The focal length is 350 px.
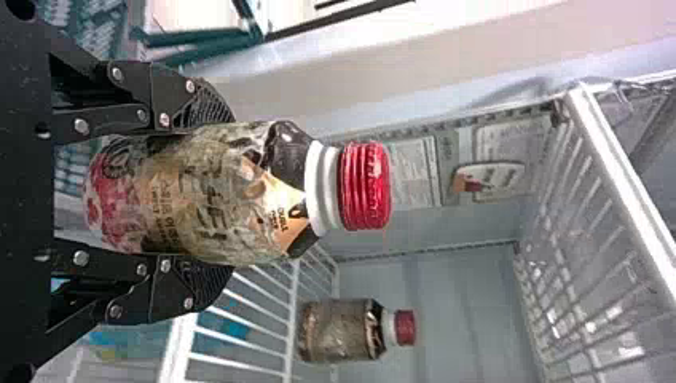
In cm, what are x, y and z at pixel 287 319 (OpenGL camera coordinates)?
(-6.0, -14.1, -37.5)

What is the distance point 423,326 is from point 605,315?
0.288m

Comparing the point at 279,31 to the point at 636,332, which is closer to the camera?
the point at 636,332

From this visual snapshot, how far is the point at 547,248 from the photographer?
0.359 m

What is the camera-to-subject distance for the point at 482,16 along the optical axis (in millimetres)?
231

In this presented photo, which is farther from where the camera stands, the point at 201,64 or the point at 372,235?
the point at 372,235

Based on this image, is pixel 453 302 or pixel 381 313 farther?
pixel 453 302

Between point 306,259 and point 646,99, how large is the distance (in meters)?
0.379

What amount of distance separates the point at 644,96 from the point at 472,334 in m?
0.353

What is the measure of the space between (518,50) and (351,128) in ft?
0.465

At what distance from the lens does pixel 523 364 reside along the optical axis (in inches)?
17.68

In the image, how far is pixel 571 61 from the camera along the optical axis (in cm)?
24.9

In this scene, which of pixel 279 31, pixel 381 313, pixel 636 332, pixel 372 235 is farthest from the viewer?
pixel 372 235

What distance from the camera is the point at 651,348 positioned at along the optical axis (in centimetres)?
19.9

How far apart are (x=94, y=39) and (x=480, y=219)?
1.513ft

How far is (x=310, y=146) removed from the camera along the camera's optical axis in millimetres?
133

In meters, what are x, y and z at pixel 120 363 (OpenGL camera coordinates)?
(-0.313, -0.243, -0.482)

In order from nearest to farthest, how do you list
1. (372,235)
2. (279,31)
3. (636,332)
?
1. (636,332)
2. (279,31)
3. (372,235)

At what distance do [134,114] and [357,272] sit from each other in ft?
1.605

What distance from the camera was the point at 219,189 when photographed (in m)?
0.125

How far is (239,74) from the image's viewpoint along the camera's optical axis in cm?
27.3

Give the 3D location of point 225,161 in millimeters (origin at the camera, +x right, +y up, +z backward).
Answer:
(-43, 10, -127)

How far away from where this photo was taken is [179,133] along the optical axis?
0.456 feet
